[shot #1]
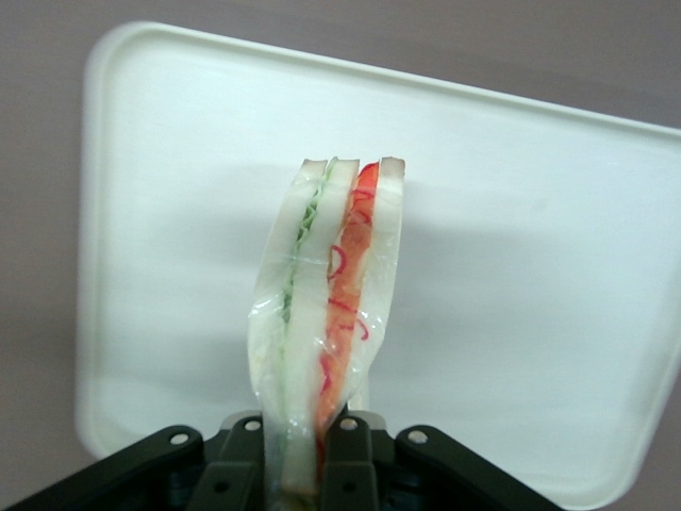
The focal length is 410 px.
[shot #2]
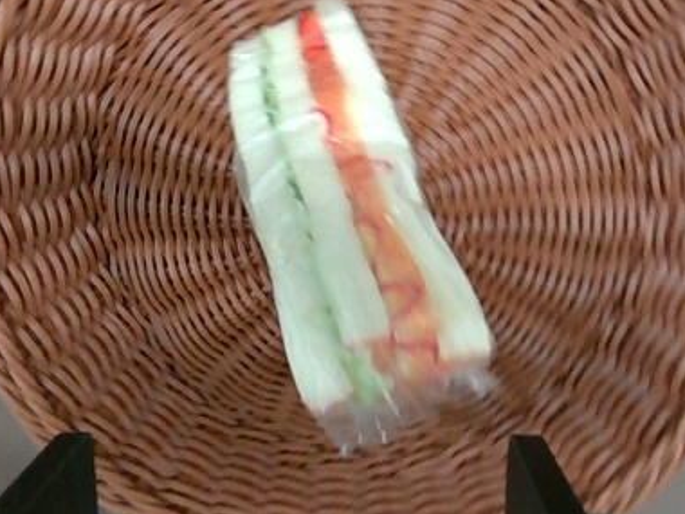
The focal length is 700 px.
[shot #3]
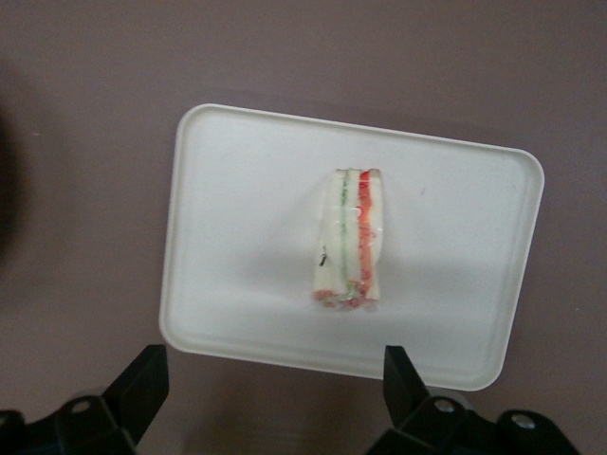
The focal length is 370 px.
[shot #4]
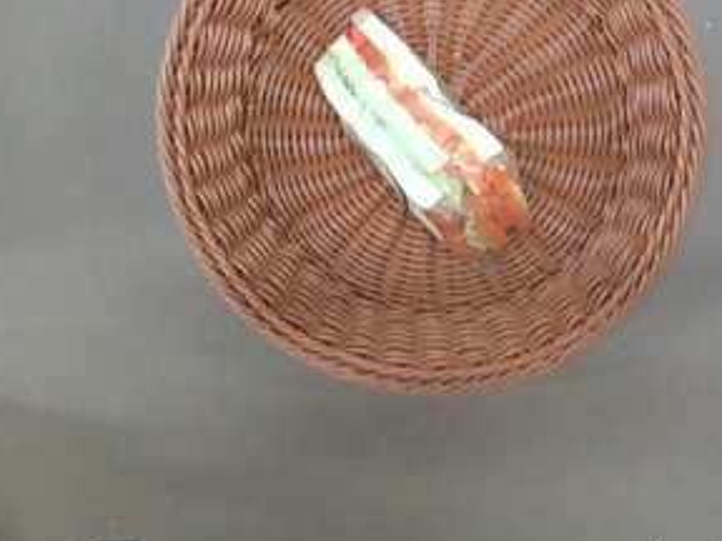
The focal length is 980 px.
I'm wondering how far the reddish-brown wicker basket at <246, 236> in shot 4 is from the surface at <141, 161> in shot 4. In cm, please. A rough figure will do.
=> about 9 centimetres
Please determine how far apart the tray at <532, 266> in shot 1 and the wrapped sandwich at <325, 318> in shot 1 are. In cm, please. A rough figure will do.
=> about 19 centimetres
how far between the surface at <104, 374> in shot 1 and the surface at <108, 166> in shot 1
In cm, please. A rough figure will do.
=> about 13 centimetres
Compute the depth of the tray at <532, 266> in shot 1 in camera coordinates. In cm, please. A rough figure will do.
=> about 27 centimetres
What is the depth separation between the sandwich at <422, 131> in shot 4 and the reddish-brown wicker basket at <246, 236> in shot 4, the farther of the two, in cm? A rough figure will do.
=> about 10 centimetres
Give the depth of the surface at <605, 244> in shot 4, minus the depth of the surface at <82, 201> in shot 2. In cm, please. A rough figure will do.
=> 27 centimetres
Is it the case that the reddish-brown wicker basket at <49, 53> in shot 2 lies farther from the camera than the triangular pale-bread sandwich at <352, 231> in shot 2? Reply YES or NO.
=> YES
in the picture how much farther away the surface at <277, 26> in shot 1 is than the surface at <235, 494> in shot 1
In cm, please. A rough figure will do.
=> about 14 centimetres
